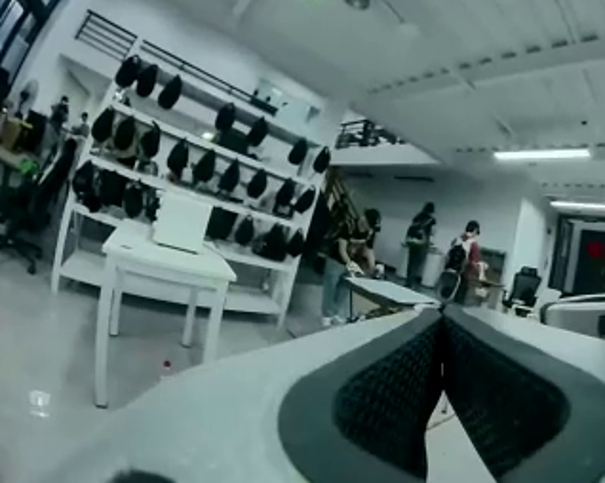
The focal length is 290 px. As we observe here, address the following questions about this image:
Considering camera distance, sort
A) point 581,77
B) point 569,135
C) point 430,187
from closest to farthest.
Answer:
1. point 581,77
2. point 569,135
3. point 430,187

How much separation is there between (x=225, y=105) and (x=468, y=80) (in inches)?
86.24

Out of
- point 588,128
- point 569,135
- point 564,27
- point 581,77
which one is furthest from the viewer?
point 569,135

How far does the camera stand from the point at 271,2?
2.344 meters

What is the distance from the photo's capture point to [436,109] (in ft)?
10.198

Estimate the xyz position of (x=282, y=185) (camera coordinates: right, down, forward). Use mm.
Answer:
(-194, -501, 2742)

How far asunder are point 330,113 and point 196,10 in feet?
6.088

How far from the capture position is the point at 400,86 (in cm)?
294.2

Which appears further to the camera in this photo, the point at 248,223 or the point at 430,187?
the point at 430,187

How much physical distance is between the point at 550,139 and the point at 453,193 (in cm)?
209.3

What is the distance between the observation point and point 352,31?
2317 mm

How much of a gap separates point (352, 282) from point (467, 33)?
7.716 ft

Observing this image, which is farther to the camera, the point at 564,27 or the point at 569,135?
the point at 569,135

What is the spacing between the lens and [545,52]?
1.341m

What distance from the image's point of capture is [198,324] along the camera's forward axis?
8.554ft

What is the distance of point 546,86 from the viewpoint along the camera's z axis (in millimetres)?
1724

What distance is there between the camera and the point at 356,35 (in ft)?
7.721

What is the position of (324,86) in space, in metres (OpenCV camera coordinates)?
(0.152, -1.825, 3.214)

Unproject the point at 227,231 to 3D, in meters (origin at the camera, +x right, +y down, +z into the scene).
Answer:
(-0.654, -0.080, 2.725)

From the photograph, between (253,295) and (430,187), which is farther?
(430,187)

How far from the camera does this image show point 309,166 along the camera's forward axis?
2.898m

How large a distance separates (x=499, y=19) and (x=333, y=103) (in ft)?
7.200

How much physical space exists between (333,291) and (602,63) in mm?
3337
